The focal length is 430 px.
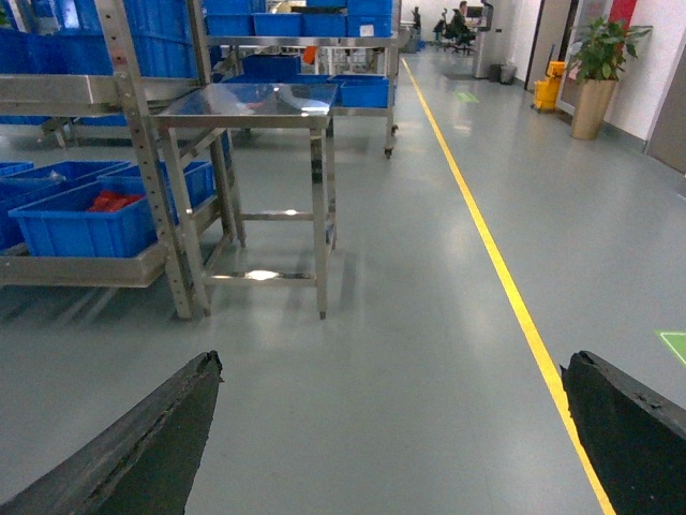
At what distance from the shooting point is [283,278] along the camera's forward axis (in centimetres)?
160.4

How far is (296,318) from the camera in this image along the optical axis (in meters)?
1.715

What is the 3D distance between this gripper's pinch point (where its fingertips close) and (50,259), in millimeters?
1614

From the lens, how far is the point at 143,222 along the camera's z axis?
4.864 feet

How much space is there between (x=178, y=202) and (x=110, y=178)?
1.783 feet

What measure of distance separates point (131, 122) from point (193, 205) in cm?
76.1

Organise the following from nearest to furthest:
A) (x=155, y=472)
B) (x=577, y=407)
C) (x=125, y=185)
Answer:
(x=155, y=472), (x=577, y=407), (x=125, y=185)

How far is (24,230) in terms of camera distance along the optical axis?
4.470 ft

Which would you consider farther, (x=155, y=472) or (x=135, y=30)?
(x=135, y=30)

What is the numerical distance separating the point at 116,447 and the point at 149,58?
1773mm

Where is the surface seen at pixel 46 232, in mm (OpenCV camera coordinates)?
(-967, -110, 1364)

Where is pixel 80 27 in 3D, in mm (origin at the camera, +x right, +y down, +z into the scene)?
(-938, -835, 1493)

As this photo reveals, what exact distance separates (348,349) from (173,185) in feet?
2.699

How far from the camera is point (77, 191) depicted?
162.6cm

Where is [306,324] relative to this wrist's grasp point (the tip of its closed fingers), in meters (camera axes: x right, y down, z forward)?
(-0.182, 0.202, 1.579)

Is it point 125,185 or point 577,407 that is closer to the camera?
point 577,407

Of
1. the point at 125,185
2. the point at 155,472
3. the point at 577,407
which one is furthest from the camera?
the point at 125,185

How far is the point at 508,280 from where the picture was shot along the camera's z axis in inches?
77.44

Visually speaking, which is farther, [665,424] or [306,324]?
[306,324]

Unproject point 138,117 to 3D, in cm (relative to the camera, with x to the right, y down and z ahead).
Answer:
(-62.2, -44.0, 126.0)

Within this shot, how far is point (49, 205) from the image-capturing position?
1489mm

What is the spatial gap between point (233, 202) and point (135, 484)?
2.109 metres

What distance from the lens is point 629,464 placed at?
0.080 m

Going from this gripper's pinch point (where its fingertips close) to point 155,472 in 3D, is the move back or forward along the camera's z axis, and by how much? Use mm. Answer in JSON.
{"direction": "back", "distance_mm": 29}

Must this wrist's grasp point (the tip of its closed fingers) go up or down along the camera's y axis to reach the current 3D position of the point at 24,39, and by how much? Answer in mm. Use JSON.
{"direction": "up", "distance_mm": 816}

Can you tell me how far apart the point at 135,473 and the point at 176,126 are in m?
1.414

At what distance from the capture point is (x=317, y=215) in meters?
1.457
